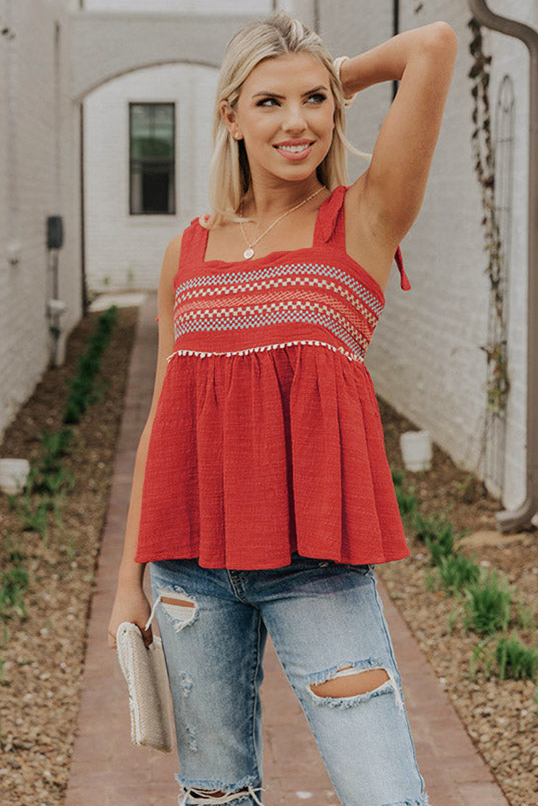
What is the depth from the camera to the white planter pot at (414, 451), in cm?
657.8
